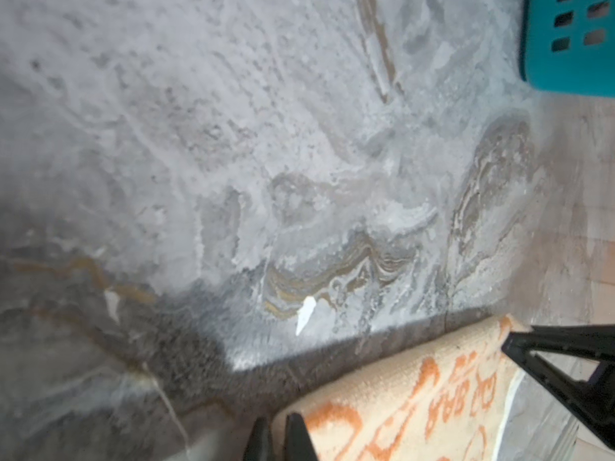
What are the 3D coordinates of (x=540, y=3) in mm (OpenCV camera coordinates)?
(119, -109, 190)

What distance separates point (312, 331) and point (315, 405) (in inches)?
0.94

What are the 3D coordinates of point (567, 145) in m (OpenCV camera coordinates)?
(0.215, -0.066, 0.304)

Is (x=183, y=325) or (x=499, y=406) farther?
(x=499, y=406)

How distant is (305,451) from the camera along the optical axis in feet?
0.252

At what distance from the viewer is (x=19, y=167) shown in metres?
0.058

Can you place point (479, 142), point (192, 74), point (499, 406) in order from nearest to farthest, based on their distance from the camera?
point (192, 74) < point (479, 142) < point (499, 406)

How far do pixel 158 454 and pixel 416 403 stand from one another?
12.8 centimetres

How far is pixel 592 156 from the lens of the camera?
37.3 cm

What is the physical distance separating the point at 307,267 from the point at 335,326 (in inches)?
1.12

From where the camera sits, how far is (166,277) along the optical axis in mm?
80

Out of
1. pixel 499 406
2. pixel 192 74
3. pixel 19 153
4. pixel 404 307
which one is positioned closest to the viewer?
pixel 19 153

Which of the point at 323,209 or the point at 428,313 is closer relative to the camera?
the point at 323,209

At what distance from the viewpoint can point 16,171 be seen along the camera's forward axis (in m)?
0.058

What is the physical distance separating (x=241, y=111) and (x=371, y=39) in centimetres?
5.8

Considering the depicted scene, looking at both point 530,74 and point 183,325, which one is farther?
point 530,74

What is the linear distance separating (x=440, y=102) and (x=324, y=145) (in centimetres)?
7.4

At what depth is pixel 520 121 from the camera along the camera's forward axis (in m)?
0.225

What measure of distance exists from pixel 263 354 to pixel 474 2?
0.554ft

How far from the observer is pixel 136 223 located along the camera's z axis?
74 mm

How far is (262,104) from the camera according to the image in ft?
0.303

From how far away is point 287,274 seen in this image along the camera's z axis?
108mm

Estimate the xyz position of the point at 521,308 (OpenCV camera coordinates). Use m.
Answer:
(0.173, 0.060, 0.290)
